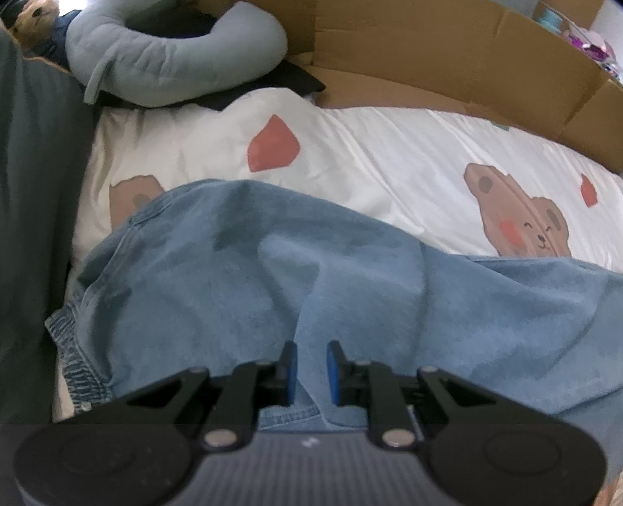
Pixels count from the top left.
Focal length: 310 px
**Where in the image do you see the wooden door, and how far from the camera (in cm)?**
No wooden door in this image.

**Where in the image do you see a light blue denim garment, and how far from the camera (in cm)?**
(x=239, y=275), 28 cm

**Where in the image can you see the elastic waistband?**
(x=73, y=357)

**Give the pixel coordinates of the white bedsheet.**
(x=394, y=161)

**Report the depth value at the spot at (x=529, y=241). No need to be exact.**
About 34 cm.

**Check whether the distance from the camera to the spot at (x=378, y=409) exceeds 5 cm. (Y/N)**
Y.

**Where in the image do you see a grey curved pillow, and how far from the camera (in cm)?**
(x=169, y=58), 26 cm

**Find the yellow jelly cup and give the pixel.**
Not in view.

